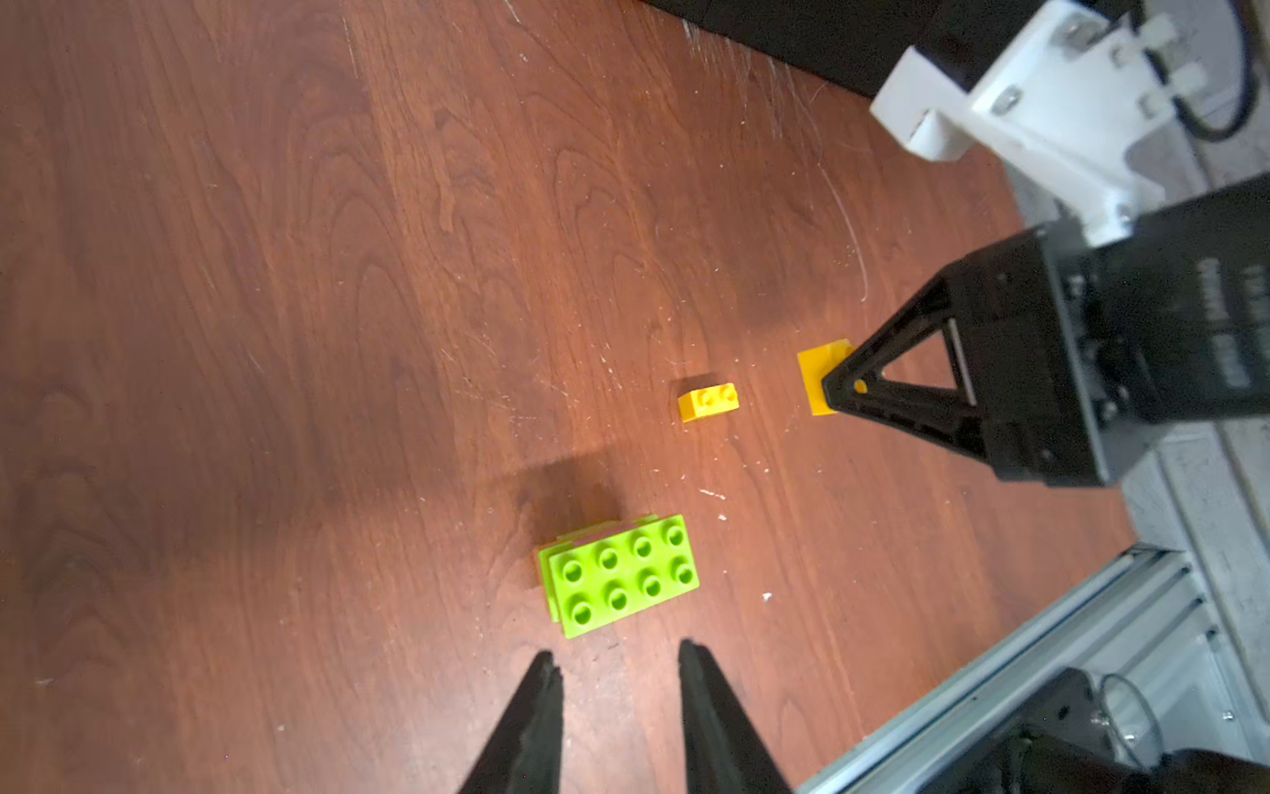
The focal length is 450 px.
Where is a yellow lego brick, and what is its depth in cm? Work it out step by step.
Position in the image: (712, 401)
Endpoints: (680, 408), (737, 394)
Size in the image = √((737 - 680)² + (408 - 394)²) = 59 px
Actual size ≈ 3.8 cm
Depth = focal length · actual size / size in the image = 450 · 3.8 / 59 = 29.0 cm
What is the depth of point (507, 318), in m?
0.265
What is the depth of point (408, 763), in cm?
21.4
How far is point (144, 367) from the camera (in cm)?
20.8
